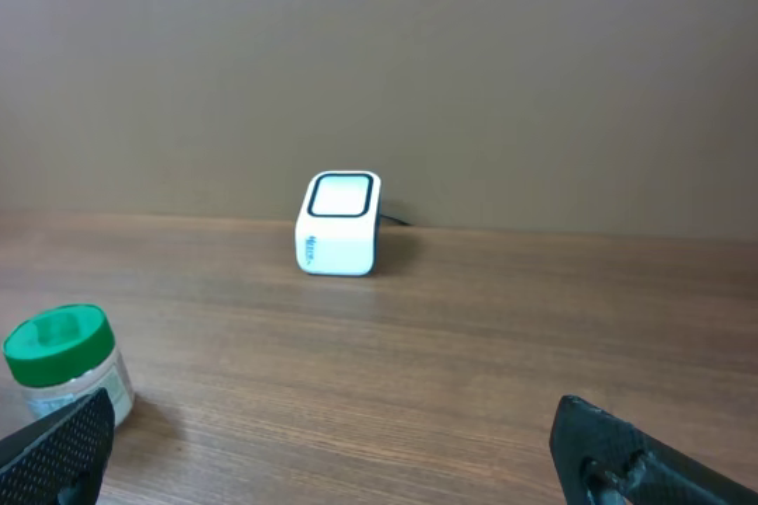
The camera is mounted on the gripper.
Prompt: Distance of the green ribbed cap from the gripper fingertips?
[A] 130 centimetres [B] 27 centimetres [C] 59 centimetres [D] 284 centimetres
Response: [B]

